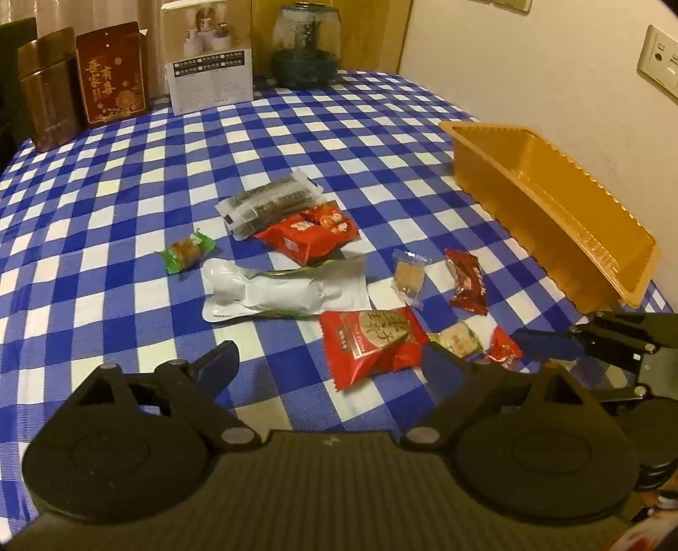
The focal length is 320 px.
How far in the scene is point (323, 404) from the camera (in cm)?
16.9

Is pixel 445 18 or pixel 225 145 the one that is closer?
pixel 225 145

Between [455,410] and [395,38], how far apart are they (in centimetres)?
78.3

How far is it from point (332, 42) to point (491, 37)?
0.974 feet

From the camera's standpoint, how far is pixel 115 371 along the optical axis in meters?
0.08

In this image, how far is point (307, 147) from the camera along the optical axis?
0.36 m

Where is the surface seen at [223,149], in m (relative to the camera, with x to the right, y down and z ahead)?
(-0.126, -0.141, 0.343)

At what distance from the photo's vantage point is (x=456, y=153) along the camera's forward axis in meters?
0.31

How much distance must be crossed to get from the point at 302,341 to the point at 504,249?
213mm

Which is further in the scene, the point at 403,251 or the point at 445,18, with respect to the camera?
the point at 445,18

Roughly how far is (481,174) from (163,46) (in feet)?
1.48

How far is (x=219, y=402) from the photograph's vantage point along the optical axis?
0.529 ft

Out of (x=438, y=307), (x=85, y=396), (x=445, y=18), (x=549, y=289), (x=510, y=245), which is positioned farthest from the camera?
(x=445, y=18)

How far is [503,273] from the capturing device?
25.2 cm

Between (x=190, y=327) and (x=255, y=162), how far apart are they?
0.20 meters

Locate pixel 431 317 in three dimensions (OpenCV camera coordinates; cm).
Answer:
(7.2, 3.5, 21.5)

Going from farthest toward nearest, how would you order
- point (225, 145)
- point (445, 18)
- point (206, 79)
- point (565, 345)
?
point (445, 18), point (206, 79), point (225, 145), point (565, 345)

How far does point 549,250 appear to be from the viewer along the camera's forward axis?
0.793ft

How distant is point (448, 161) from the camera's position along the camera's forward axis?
37.8 cm

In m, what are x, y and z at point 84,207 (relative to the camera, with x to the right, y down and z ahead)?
(-0.257, -0.064, 0.254)

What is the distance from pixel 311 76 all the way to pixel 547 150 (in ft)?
1.31

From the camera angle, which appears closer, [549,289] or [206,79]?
[549,289]

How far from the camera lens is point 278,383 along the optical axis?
17.5cm
